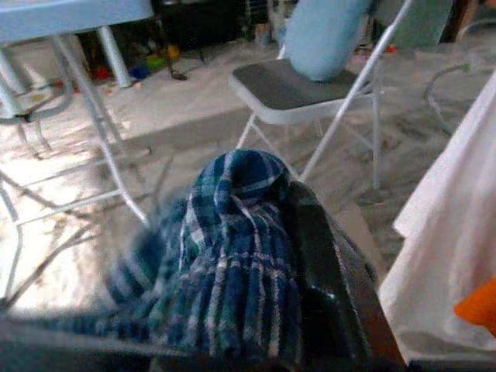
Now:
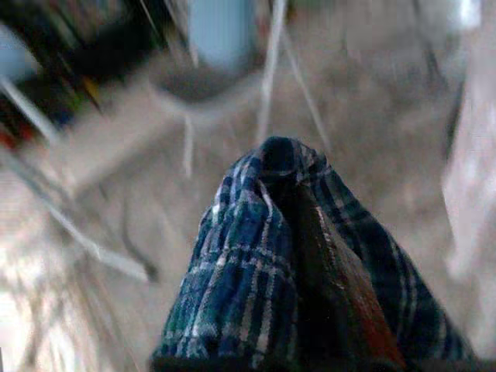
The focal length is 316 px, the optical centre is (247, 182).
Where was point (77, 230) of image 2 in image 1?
[116, 172]
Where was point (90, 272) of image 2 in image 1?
[114, 214]
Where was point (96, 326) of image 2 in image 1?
[102, 264]
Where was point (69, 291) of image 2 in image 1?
[91, 220]
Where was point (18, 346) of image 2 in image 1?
[33, 253]
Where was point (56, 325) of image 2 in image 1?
[69, 248]
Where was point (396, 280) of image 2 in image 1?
on the gripper
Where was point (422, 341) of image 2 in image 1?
on the gripper
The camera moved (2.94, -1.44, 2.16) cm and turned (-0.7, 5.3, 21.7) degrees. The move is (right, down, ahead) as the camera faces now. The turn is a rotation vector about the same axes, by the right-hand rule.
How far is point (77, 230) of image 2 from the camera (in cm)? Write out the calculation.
Match in image 1: (116, 172)
Lens distortion: small
With the camera's turn undone = (116, 172) rotated by (0.7, -5.3, -21.7) degrees = (86, 225)
Disparity in x = 86 − 77 = 9 px, too small to triangulate
Estimated depth ≈ 96.9 cm
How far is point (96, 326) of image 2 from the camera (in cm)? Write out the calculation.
Match in image 1: (102, 264)
Lens distortion: small
With the camera's turn undone = (102, 264) rotated by (0.7, -5.3, -21.7) degrees = (109, 319)
Disparity in x = 109 − 96 = 13 px
Pixels from centre = 109 − 247 = -138 px
Depth = (focal length × move right − pixels from centre × move ahead) / disparity = (316 × 2.94 − (-138) × 2.16) / 13 = (929.04 − (-298.08)) / 13 = 1227.12 / 13 = 94.4 cm
